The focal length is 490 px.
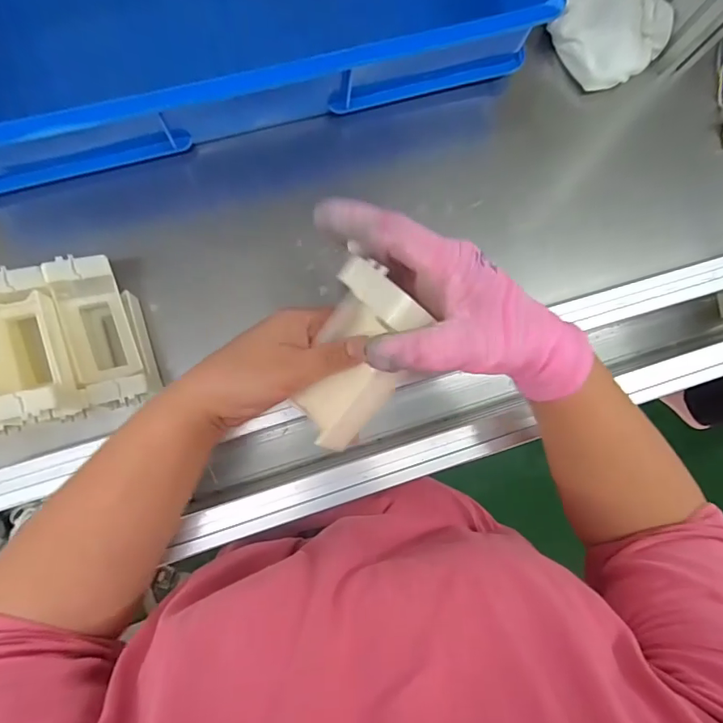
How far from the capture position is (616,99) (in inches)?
23.96

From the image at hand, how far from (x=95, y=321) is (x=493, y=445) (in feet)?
1.293

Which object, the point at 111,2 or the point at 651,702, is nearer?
the point at 651,702

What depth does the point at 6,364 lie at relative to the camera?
0.430 metres

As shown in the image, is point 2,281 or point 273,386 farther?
point 2,281

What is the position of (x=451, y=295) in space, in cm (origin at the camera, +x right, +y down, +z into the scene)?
(5.0, -3.5, 27.0)

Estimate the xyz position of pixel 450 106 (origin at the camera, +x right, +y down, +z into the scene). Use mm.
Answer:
(101, -278, 563)

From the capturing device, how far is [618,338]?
53.8 cm

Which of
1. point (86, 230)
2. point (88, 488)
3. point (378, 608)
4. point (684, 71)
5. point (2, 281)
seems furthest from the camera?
point (684, 71)

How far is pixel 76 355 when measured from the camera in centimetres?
44.8

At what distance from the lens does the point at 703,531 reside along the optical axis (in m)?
0.283

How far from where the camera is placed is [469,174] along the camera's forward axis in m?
0.561

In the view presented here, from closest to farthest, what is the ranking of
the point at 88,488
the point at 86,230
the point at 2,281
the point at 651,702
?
1. the point at 651,702
2. the point at 88,488
3. the point at 2,281
4. the point at 86,230

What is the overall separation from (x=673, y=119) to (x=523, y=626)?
67.8 centimetres

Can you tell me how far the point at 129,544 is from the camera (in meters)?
0.287

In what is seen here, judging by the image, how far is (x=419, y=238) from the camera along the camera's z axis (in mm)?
262

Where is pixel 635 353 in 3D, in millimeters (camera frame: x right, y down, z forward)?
(310, -8, 537)

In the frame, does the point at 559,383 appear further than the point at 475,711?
Yes

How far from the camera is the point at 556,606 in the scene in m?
0.222

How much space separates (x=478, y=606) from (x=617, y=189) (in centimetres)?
61.9

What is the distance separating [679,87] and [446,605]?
706 mm

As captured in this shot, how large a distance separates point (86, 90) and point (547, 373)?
530 millimetres
